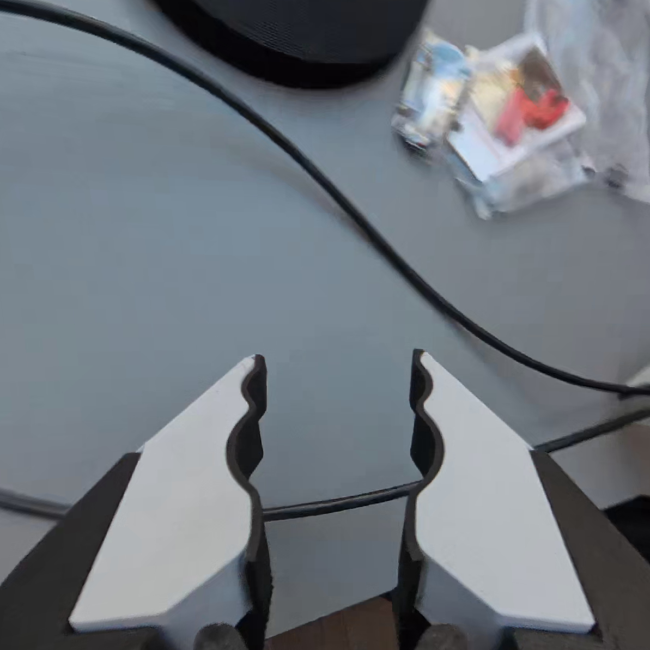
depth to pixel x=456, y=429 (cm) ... 9.4
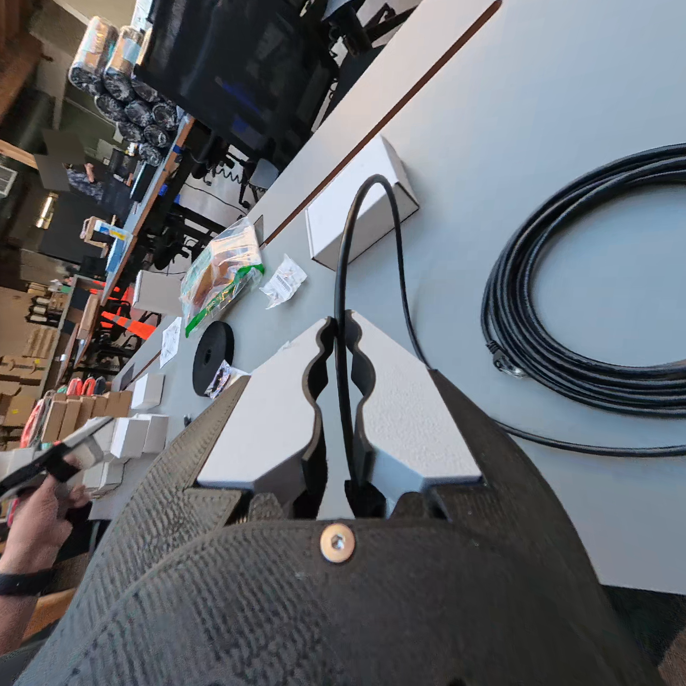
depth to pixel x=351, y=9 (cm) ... 89.1
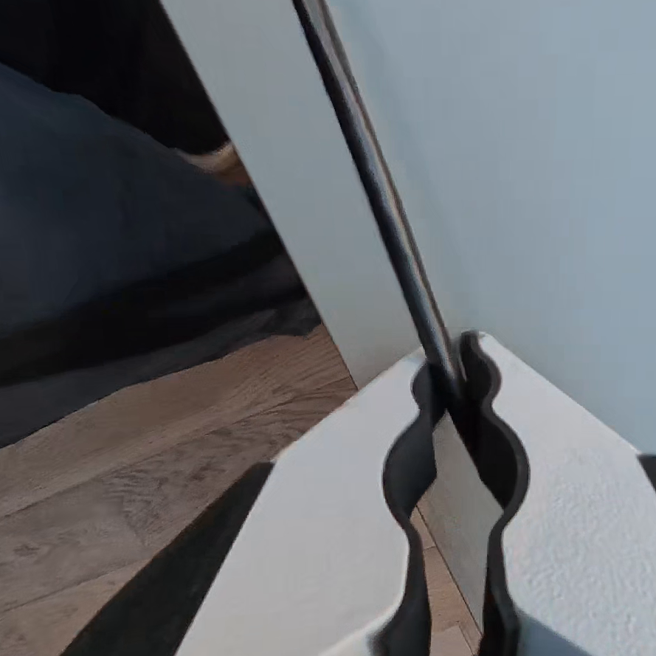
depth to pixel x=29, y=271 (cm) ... 29.4
